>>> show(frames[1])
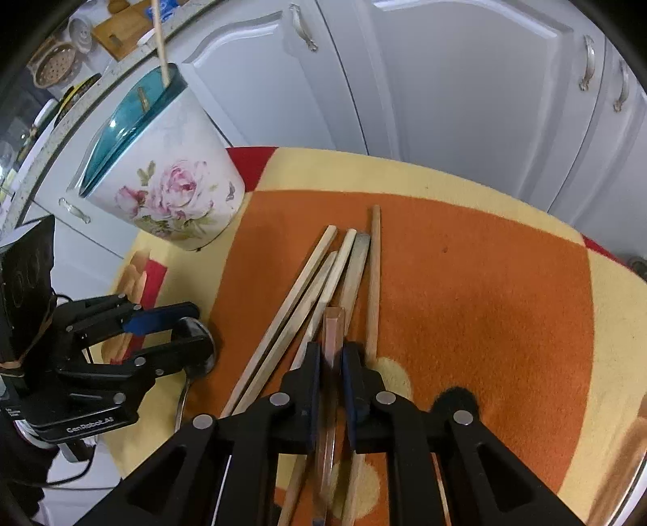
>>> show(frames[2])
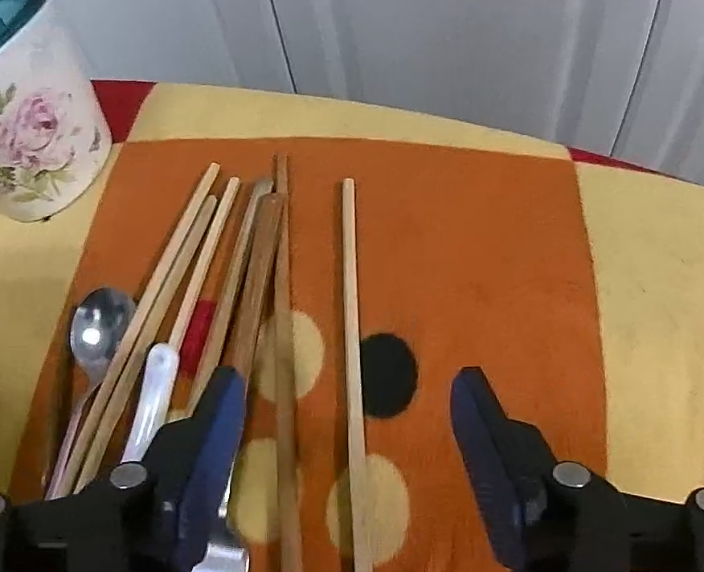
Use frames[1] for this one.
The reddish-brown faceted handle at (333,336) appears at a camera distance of 117mm.
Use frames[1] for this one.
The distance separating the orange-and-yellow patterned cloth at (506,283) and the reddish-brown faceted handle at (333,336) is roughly 99mm.
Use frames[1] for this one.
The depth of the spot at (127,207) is 124mm.
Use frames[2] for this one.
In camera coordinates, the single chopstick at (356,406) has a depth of 181mm.
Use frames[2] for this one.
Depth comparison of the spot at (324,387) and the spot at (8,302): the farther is the spot at (8,302).
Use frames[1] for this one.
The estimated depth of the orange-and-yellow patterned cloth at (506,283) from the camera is 111mm.
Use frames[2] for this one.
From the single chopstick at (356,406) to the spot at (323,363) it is 24mm.
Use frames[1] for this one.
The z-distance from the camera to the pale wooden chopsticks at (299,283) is 145mm.
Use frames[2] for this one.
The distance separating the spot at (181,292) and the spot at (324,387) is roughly 82mm.
